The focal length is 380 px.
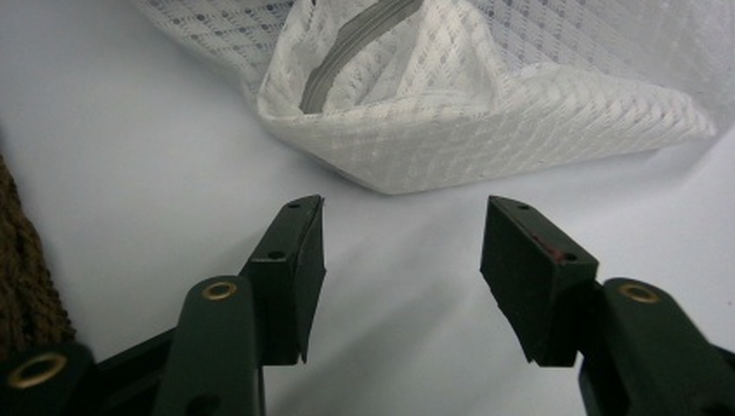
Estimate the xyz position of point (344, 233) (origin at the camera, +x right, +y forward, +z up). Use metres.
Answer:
(-0.007, 0.126, -0.009)

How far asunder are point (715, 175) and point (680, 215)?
0.089 feet

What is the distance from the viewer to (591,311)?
6.4 cm

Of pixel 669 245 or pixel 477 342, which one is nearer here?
pixel 477 342

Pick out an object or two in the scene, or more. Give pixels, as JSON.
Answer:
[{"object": "mesh bag", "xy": [484, 104]}]

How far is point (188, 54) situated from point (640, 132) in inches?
6.68

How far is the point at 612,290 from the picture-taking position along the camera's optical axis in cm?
6.2

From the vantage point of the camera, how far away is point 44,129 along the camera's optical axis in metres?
0.129

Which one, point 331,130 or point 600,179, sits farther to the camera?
point 600,179

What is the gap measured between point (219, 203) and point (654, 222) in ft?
0.519

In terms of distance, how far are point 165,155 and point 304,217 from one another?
0.075 meters

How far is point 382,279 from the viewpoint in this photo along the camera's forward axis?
121 millimetres

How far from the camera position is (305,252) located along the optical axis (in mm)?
78

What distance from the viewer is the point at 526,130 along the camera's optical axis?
4.45 inches

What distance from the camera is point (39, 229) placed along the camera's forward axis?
0.380ft

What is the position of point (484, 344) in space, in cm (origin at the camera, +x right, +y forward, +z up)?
(3.6, 11.5, -4.2)

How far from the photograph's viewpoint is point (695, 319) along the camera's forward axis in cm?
12.4
